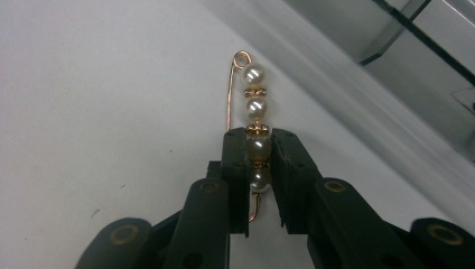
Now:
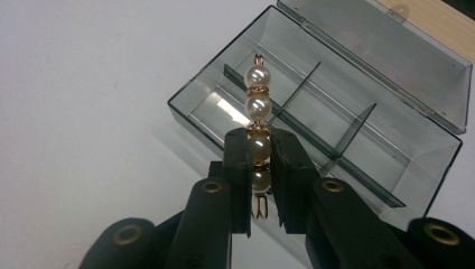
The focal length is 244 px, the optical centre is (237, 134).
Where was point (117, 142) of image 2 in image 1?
[143, 21]
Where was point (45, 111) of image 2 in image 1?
out of view
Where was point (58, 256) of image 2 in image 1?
[82, 198]
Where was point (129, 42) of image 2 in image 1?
out of view
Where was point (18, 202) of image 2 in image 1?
[13, 119]
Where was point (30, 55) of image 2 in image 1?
out of view
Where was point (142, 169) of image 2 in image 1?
[191, 69]
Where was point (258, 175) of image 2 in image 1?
moved
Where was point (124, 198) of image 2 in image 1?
[166, 118]
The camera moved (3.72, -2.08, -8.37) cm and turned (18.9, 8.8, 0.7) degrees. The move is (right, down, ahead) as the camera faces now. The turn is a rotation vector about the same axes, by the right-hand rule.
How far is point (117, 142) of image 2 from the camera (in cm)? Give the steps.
In image 1: (143, 21)
Lens distortion: small
With the camera's turn undone = (143, 21) rotated by (-18.9, -8.8, -0.7) degrees = (107, 106)
Disparity in y = 106 − 142 = -36 px
Pixels from centre = 106 − 134 = -28 px
Depth = (focal length × move down − pixels from centre × move ahead) / disparity = (244 × (-2.08) − (-28) × (-8.37)) / (-36) = (-507.52 − 234.36) / (-36) = -741.88 / (-36) = 20.6 cm
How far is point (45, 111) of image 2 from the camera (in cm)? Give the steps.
In image 1: out of view, so can't triangulate
Estimated depth ≈ 20.1 cm
